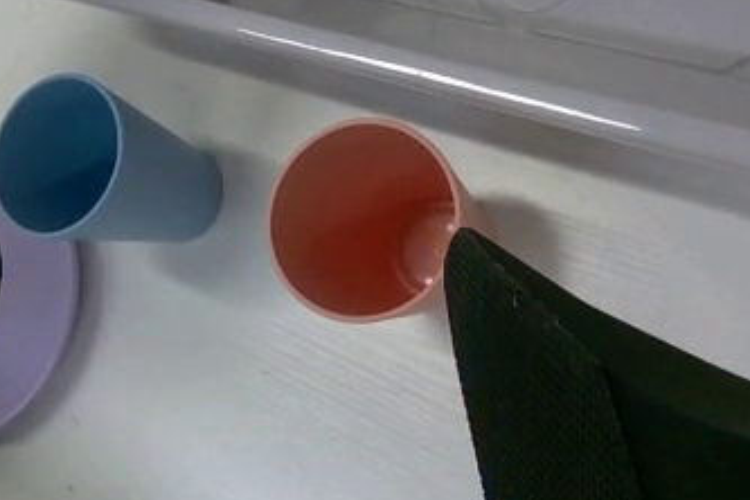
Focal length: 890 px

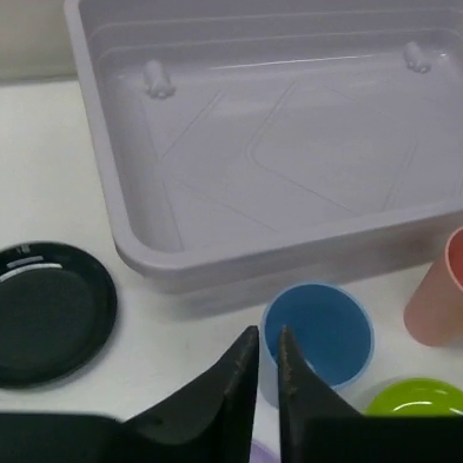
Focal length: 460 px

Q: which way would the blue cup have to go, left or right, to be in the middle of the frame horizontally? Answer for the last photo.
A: left
